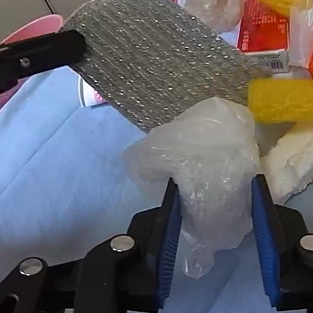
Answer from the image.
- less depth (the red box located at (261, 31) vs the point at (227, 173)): the point at (227, 173)
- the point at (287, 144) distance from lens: 15.5 cm
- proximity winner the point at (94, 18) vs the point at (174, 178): the point at (174, 178)
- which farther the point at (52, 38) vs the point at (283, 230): the point at (52, 38)
